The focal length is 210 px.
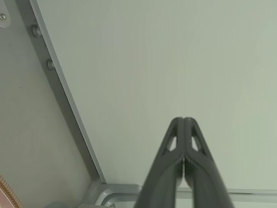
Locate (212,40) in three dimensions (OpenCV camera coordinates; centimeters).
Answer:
(19.9, -17.3, 54.4)

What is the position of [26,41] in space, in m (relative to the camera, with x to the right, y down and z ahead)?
(-0.332, -0.190, 0.698)

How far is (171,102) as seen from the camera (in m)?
0.680

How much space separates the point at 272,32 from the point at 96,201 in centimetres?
92.5

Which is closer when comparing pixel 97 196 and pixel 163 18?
pixel 163 18

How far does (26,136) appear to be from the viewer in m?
0.687

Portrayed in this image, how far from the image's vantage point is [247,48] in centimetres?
52.3

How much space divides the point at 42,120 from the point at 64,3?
1.229 ft

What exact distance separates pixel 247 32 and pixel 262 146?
41.2 cm

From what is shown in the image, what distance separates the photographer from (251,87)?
576 mm

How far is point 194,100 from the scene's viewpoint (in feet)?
2.143

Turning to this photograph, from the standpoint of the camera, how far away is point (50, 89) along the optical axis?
789mm

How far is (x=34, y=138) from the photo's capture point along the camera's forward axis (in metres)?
0.717

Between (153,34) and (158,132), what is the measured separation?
34.3 centimetres

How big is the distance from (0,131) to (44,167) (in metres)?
0.205

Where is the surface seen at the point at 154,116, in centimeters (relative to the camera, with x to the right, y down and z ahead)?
(5.9, 4.2, 72.6)

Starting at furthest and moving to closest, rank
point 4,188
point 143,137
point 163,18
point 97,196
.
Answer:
point 97,196
point 143,137
point 163,18
point 4,188

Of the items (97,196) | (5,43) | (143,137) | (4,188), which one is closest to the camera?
(4,188)

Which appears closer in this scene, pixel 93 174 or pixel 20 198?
pixel 20 198

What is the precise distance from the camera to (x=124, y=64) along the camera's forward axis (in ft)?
2.133

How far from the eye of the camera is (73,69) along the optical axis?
2.311 feet

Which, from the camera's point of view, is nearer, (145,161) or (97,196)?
(145,161)

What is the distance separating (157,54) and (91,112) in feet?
1.066
